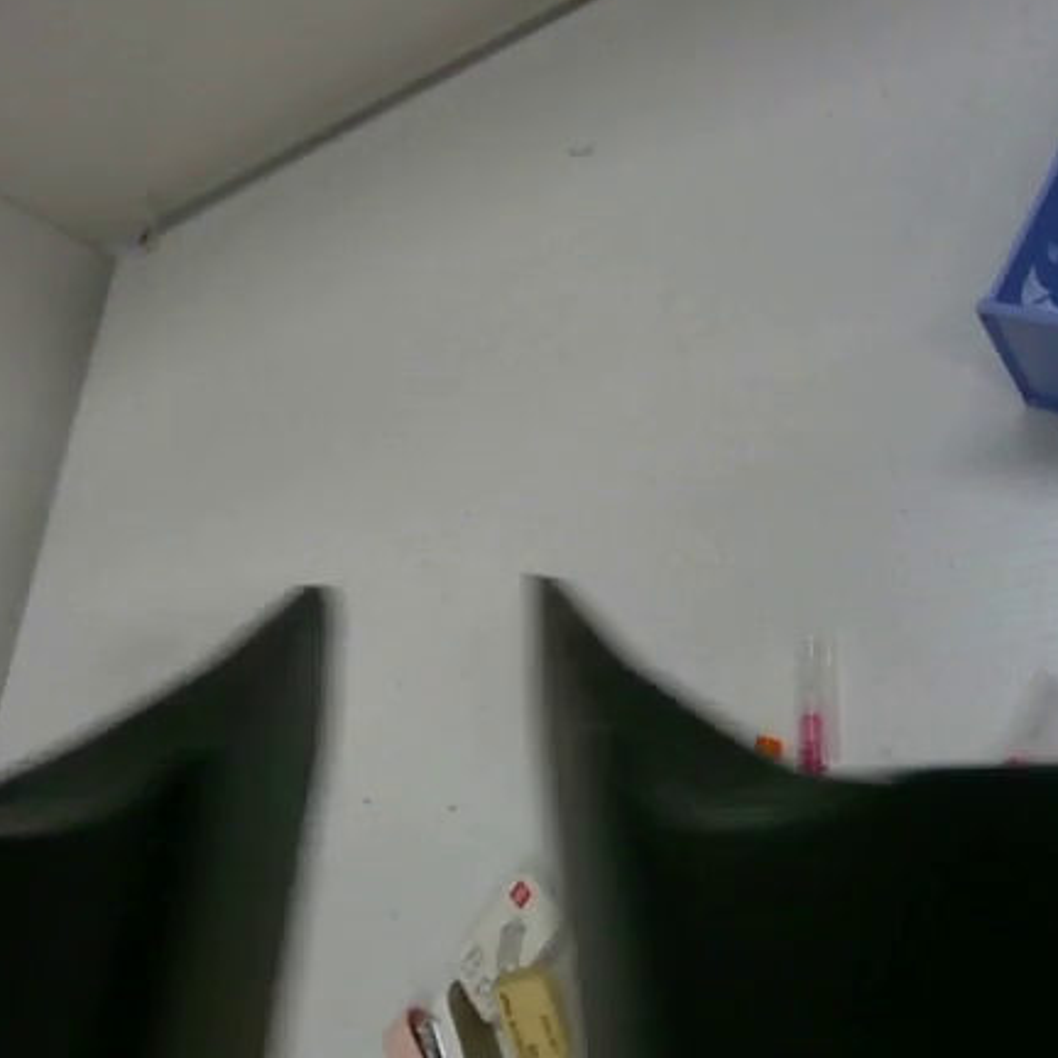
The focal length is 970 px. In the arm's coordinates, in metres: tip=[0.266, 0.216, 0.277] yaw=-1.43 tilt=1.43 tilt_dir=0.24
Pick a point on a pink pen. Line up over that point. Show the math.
Pink pen: pixel (816, 655)
Going straight down, the gripper lands at: (928, 829)
Error right in the picture ≈ -0.025 m
Error up in the picture ≈ 0.067 m
Picture right, in the arm's axes = (cos(yaw), sin(yaw)) = (cos(-1.43), sin(-1.43)) = (0.140, -0.990)
Picture up, in the arm's axes = (-sin(yaw), cos(yaw)) = (0.990, 0.140)
Move = error right × picture right + error up × picture up = -0.025 × (0.140, -0.990) + 0.067 × (0.990, 0.140) = (0.063, 0.034) m
Goal = tip + move = (0.266, 0.216) + (0.063, 0.034) = (0.329, 0.250) m
Length of the move = √(0.063² + 0.034²) = 0.072 m
Lined up already (within 0.02 m)? 0.072 ≥ 0.02, so no
